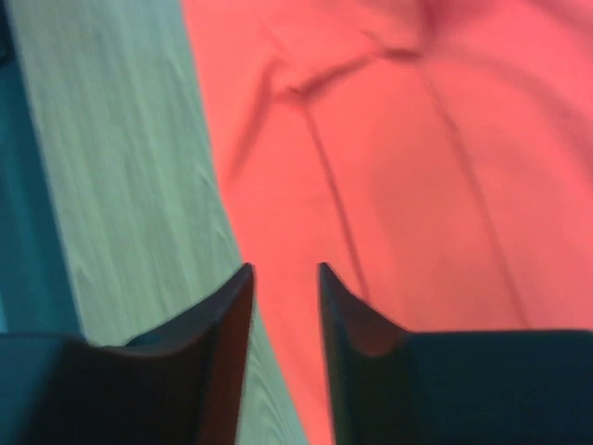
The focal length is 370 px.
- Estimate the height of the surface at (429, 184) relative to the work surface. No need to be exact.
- Measured up from the work surface, the surface at (429, 184) is at 0 inches.
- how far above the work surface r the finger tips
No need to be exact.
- The fingertips are 4 inches off the work surface.
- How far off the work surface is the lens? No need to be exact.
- The camera is 9 inches above the work surface.
